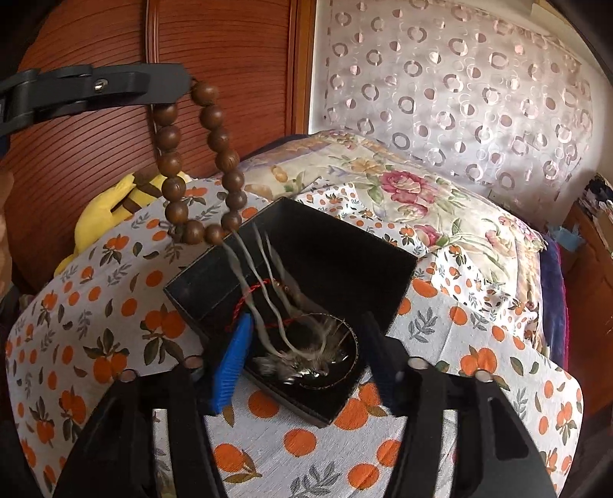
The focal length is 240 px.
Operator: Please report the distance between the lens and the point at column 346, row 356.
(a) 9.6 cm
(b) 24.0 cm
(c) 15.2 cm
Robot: (c)
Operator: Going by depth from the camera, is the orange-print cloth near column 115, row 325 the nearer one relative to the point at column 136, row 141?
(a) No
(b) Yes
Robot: (b)
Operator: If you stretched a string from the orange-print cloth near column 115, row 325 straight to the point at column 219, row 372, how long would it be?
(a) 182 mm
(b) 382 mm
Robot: (a)
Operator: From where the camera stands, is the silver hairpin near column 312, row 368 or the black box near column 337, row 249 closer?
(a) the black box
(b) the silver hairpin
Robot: (b)
